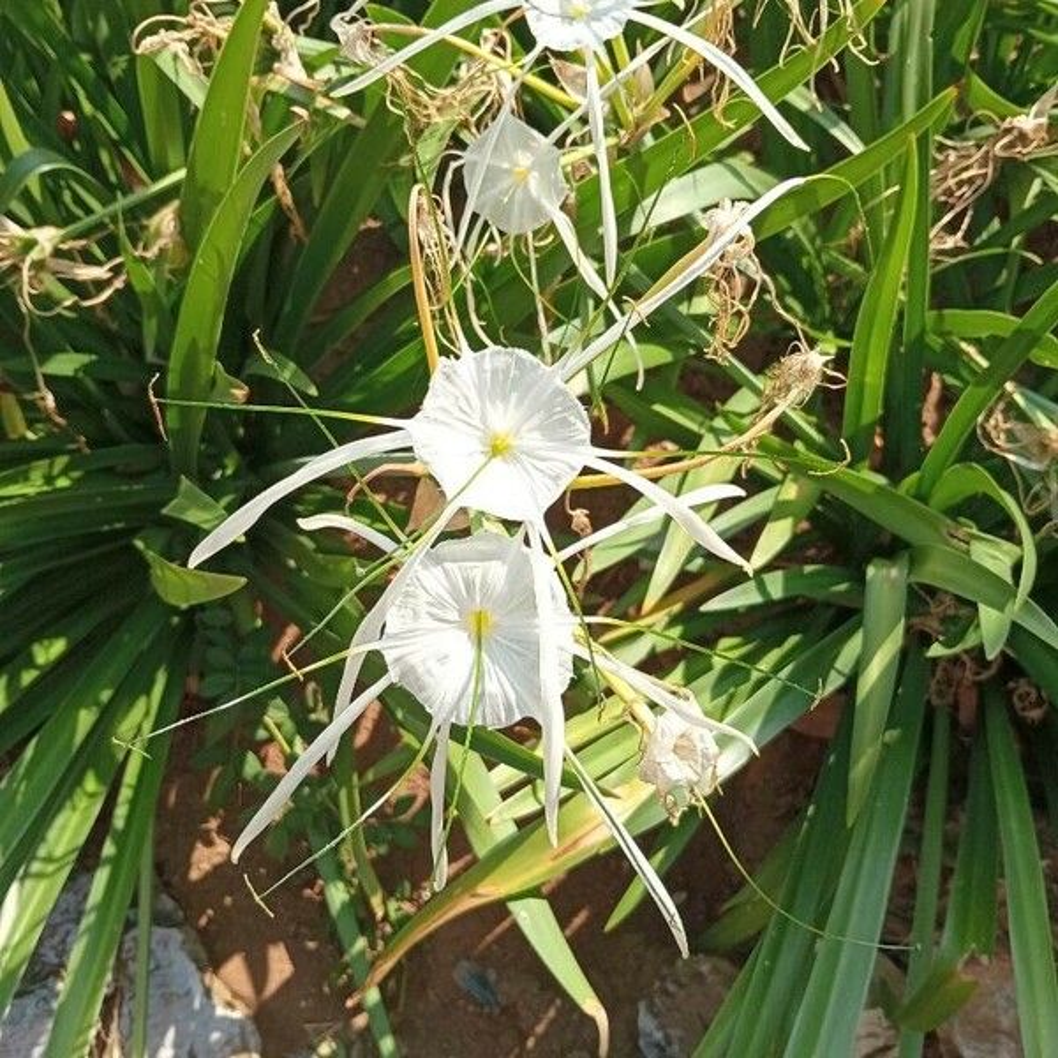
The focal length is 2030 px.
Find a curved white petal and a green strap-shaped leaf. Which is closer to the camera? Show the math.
Curved white petal: at (383, 610), depth ≈ 57.5 cm
Green strap-shaped leaf: at (212, 302), depth ≈ 78.6 cm
Depths: 57.5 < 78.6
Closer to the camera: curved white petal
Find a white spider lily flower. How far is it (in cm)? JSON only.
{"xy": [512, 424], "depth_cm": 55.6}
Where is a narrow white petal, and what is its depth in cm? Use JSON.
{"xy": [549, 683], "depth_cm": 55.4}
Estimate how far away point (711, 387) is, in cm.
103.6
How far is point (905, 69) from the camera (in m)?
0.91
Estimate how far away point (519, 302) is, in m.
0.81
